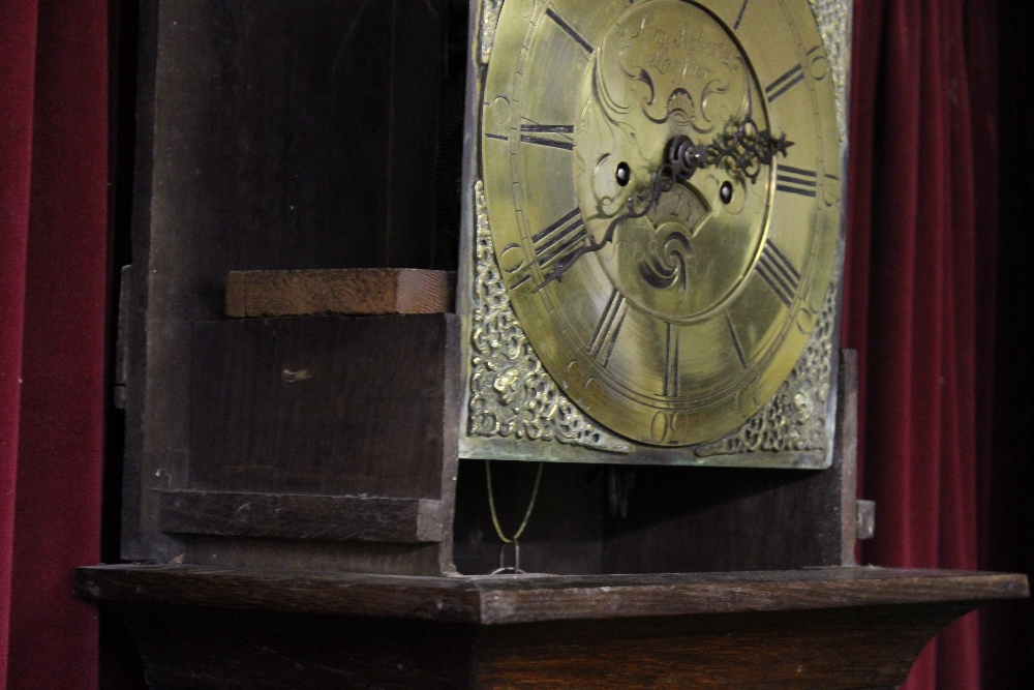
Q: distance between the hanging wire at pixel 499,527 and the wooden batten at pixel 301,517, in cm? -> 31.0 centimetres
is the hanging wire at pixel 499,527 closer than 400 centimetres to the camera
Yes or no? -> yes
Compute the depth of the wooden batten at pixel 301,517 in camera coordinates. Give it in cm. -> 136.1 centimetres
